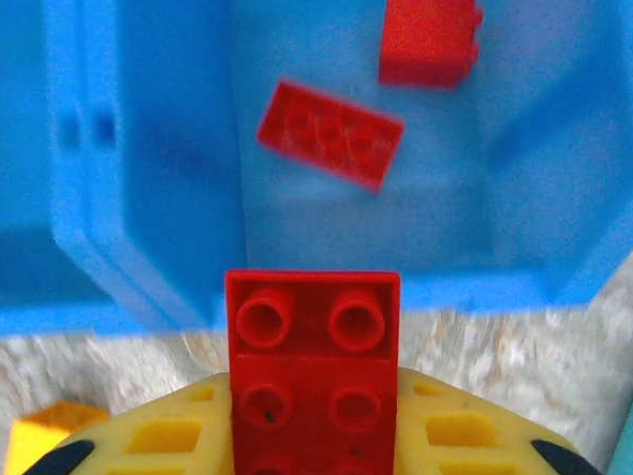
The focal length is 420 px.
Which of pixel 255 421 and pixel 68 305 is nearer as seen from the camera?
pixel 255 421

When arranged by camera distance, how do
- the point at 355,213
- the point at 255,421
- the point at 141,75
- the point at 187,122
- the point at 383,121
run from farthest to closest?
the point at 355,213
the point at 383,121
the point at 187,122
the point at 141,75
the point at 255,421

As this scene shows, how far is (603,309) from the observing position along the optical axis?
0.660ft

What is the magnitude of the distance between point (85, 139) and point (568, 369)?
223mm

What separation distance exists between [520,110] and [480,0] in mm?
66

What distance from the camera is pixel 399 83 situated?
214 mm

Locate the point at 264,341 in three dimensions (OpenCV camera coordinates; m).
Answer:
(-0.009, 0.018, 0.071)

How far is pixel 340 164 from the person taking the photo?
0.207m

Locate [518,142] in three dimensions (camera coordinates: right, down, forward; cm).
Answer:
(8.1, -3.9, 17.0)

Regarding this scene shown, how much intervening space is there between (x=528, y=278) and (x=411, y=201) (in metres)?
0.075

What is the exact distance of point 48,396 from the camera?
9.18 inches

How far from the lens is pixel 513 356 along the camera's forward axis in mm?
205

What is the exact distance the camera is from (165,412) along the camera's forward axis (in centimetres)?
7.2

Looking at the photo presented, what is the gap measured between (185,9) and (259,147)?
7.6 cm

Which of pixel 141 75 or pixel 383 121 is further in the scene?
pixel 383 121

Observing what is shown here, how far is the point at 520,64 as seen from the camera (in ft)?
0.522

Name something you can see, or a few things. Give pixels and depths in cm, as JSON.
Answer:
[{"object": "red brick", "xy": [312, 386], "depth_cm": 7.2}]

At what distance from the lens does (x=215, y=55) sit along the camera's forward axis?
20.1 cm
